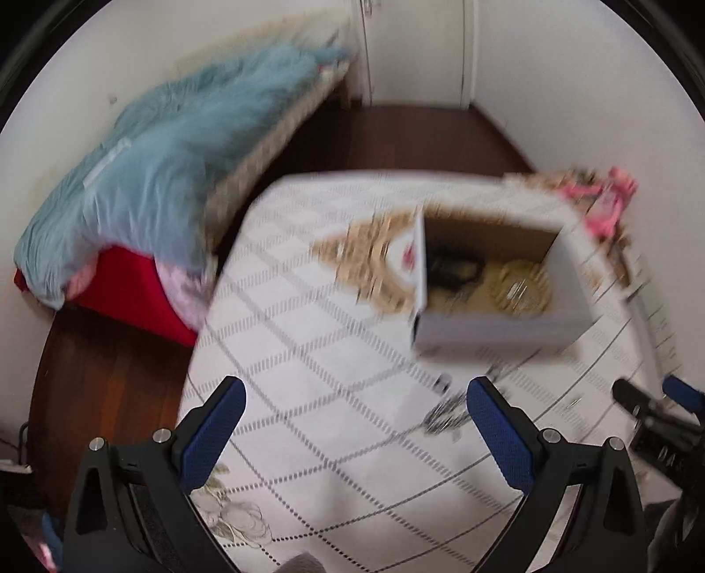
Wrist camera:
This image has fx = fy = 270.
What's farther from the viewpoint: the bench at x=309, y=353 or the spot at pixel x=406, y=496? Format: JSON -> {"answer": "bench at x=309, y=353"}
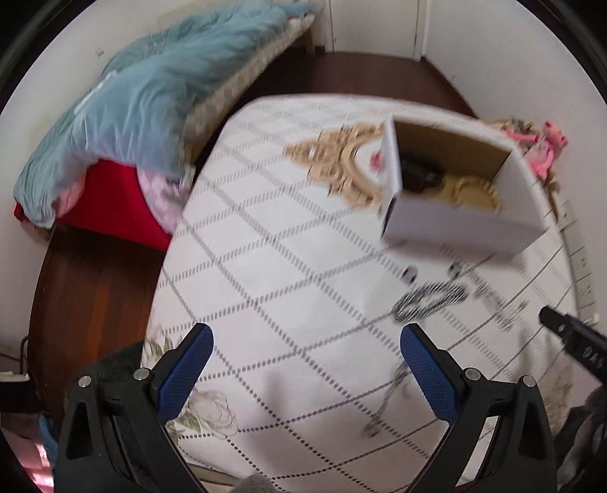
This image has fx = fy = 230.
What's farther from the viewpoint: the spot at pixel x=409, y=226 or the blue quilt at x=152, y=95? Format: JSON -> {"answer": "blue quilt at x=152, y=95"}
